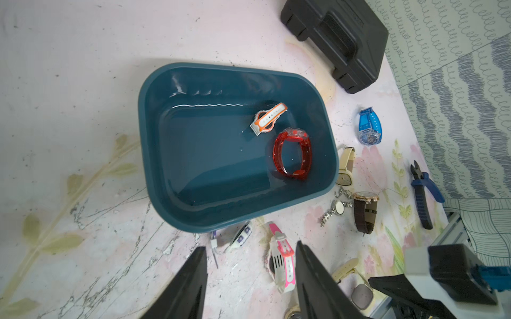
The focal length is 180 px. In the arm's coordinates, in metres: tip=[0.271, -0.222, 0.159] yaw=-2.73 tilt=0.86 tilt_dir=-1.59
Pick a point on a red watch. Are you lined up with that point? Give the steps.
Red watch: pixel (291, 153)
Where the gripper would land if lowered straight down: (200, 231)
Error right in the picture ≈ 0.142 m
Error up in the picture ≈ 0.110 m
Picture right, in the arm's axes = (cos(yaw), sin(yaw)) = (cos(-2.73), sin(-2.73)) = (-0.916, -0.400)
Picture up, in the arm's axes = (-sin(yaw), cos(yaw)) = (0.400, -0.916)
Move = error right × picture right + error up × picture up = 0.142 × (-0.916, -0.400) + 0.110 × (0.400, -0.916) = (-0.086, -0.158) m
Goal = tip + move = (0.271, -0.222) + (-0.086, -0.158) = (0.185, -0.380) m
Distance to move = √((-0.086)² + (-0.158)²) = 0.180 m
Lined up (within 0.02 m)? 0.180 ≥ 0.02, so no
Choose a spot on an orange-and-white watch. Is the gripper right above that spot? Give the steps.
Orange-and-white watch: pixel (269, 117)
Where the gripper would land if lowered straight down: (200, 231)
Error right in the picture ≈ 0.078 m
Error up in the picture ≈ 0.144 m
Picture right, in the arm's axes = (cos(yaw), sin(yaw)) = (cos(-2.73), sin(-2.73)) = (-0.916, -0.400)
Picture up, in the arm's axes = (-sin(yaw), cos(yaw)) = (0.400, -0.916)
Move = error right × picture right + error up × picture up = 0.078 × (-0.916, -0.400) + 0.144 × (0.400, -0.916) = (-0.014, -0.163) m
Goal = tip + move = (0.271, -0.222) + (-0.014, -0.163) = (0.257, -0.385) m
Distance to move = √((-0.014)² + (-0.163)²) = 0.164 m
Lined up (within 0.02 m)? 0.164 ≥ 0.02, so no
